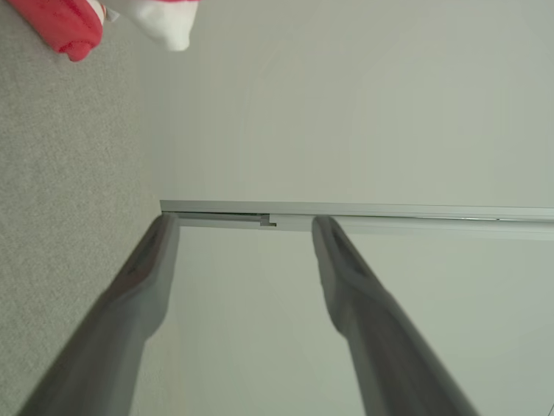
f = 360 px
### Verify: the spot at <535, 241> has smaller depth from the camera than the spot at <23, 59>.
no

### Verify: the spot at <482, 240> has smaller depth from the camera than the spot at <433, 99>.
no

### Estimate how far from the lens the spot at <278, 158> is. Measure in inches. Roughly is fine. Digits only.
28

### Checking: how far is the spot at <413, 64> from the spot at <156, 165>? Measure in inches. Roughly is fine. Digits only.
20

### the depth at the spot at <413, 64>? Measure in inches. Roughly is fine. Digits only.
25

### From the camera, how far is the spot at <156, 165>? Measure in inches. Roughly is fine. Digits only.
28

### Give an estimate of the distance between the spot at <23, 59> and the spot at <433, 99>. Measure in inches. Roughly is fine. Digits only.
26

